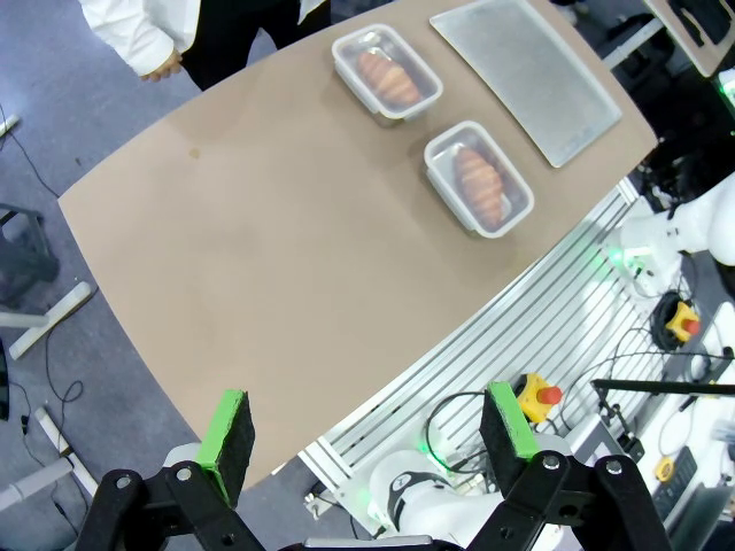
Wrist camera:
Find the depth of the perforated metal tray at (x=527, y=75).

That's 0.78 m.

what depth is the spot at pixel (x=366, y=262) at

Looks like 0.67 m.

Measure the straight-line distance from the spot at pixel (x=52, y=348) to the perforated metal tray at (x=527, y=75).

roughly 1.85 m

